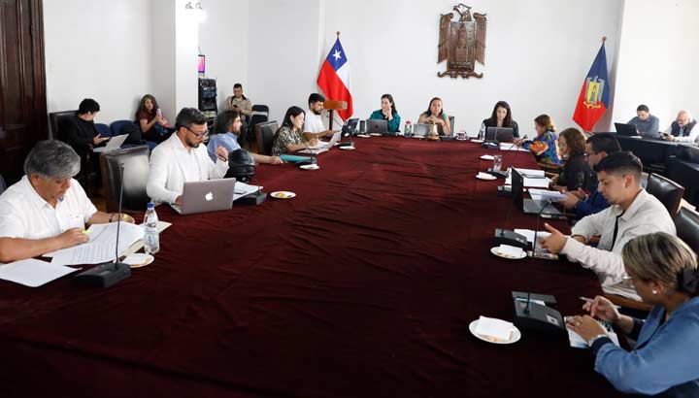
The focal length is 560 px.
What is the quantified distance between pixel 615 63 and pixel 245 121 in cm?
550

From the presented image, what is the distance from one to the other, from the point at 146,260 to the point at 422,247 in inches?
42.7

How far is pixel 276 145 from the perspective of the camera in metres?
4.98

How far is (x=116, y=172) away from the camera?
9.97 ft

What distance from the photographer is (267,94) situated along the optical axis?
9.33 m

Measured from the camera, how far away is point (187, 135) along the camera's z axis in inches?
123

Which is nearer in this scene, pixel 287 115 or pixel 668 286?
pixel 668 286

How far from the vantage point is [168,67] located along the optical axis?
269 inches

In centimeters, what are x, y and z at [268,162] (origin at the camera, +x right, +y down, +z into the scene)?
(-61, -27, 420)

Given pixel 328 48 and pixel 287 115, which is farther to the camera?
pixel 328 48

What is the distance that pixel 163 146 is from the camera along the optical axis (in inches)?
121

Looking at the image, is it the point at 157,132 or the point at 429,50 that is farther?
the point at 429,50

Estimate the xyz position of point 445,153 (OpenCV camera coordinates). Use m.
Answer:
(0.90, -0.42, 5.26)

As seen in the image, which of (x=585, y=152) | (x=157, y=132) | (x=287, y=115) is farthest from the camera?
(x=157, y=132)

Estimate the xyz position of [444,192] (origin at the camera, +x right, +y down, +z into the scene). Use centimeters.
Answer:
(58, -4, 345)

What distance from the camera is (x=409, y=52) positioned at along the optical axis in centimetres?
898

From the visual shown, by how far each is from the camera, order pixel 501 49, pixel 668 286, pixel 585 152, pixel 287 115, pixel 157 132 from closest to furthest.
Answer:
pixel 668 286
pixel 585 152
pixel 287 115
pixel 157 132
pixel 501 49

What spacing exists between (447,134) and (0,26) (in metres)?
4.83

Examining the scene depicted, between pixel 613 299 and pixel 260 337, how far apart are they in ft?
4.51

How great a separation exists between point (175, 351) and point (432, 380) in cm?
63

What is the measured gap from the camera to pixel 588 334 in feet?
4.94

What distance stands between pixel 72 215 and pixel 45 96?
3.70 m

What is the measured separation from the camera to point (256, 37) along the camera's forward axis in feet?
30.1
